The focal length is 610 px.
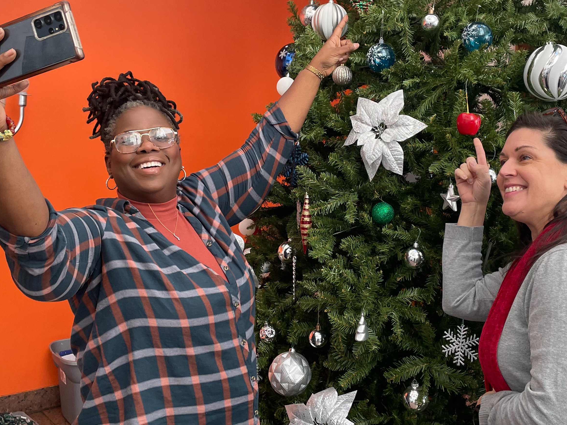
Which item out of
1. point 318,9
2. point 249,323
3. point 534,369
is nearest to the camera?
point 534,369

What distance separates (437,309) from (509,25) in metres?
0.73

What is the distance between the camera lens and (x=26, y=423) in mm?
2754

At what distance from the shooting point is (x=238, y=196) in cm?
145

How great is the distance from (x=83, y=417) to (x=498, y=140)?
106cm

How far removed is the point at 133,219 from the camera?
116 cm

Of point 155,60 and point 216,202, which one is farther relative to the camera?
point 155,60

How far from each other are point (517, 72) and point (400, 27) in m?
0.31

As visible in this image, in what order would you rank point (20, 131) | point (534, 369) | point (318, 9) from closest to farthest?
point (534, 369) → point (318, 9) → point (20, 131)

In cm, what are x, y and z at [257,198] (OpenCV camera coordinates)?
(-6, -3, 149)

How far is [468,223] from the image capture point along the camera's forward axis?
1398mm

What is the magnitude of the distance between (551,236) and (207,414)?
74 centimetres

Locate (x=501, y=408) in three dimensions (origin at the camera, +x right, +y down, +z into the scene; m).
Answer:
(0.40, 0.36, 1.10)

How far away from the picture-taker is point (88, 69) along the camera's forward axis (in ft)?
10.5

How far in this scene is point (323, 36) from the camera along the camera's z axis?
1.60 metres

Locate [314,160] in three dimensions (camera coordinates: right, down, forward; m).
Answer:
(0.08, -0.13, 1.57)

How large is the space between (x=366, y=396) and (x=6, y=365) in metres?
2.30

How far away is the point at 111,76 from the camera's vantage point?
11.1ft

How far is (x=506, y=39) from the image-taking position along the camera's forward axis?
1451 mm

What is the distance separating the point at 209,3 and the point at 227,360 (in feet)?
8.98

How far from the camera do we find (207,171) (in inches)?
55.4

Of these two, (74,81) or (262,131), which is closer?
(262,131)

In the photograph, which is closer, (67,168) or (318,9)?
(318,9)
